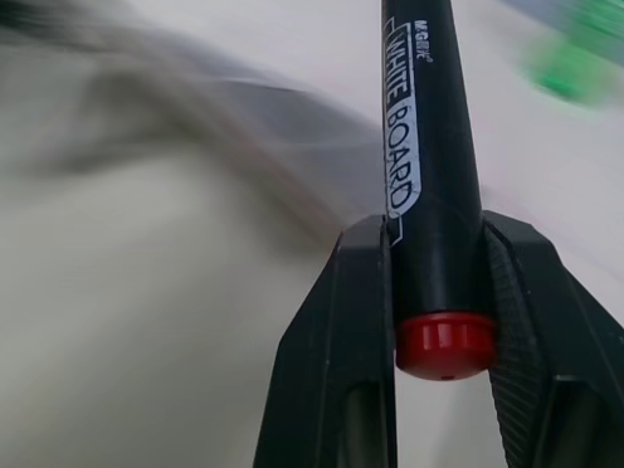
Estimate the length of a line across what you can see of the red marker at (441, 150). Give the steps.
Physical span ~ 1.8 cm
Edges: (384, 154), (473, 148)
Apparent span = sqrt((473 - 384)**2 + (154 - 148)**2) = 89 px
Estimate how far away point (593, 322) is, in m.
0.064
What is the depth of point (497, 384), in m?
0.077
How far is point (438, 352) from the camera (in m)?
0.074
